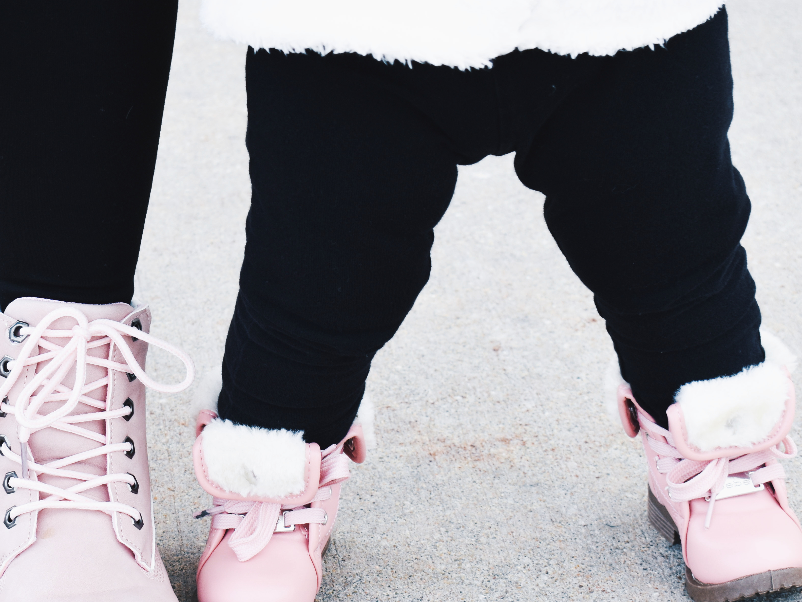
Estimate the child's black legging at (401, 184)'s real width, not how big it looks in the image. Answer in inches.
9.8

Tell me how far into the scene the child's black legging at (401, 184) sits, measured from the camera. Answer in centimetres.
97.4

